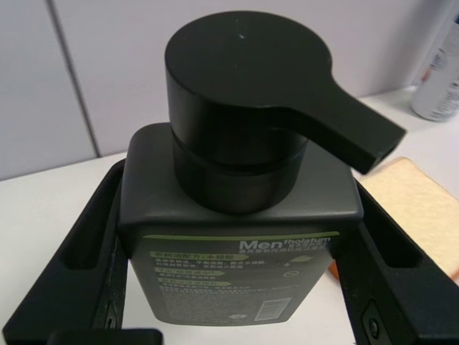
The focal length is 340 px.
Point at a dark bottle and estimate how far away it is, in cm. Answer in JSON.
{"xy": [240, 210], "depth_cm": 8.5}
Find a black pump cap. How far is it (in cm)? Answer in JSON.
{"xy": [257, 97], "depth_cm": 6.2}
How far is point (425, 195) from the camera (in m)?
0.30
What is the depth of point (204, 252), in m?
0.10
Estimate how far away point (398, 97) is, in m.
0.42
